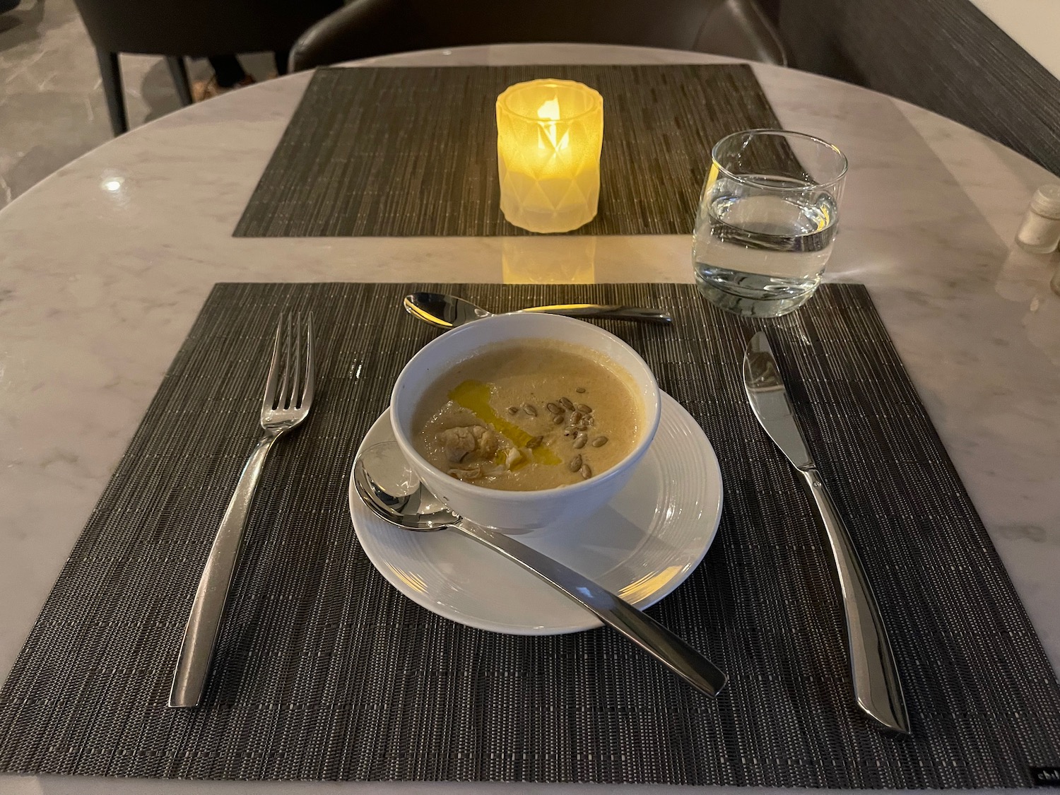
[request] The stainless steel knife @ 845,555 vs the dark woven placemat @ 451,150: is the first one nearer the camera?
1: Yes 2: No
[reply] 1
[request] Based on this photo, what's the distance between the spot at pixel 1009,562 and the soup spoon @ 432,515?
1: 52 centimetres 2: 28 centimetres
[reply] 2
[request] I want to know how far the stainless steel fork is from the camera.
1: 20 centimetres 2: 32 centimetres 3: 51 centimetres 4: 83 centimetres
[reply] 3
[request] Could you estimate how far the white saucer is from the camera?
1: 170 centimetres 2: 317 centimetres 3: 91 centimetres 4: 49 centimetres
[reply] 4
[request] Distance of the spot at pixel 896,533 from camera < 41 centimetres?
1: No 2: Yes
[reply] 1
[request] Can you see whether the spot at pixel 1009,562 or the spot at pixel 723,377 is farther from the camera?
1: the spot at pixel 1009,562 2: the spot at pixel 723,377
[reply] 2
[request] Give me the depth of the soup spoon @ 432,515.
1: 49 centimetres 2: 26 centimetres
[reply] 1
